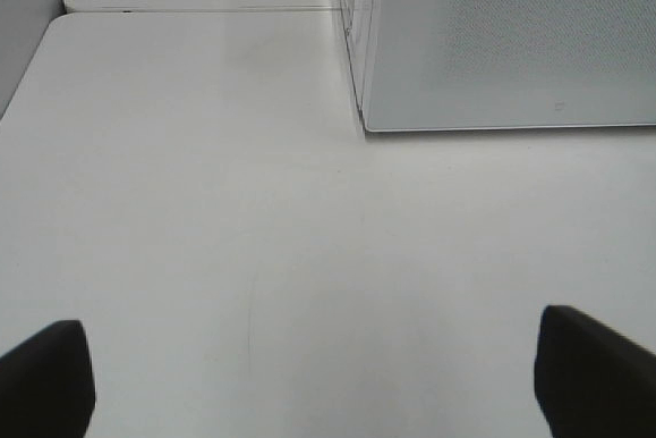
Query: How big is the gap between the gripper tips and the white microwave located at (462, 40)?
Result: approximately 38.7 cm
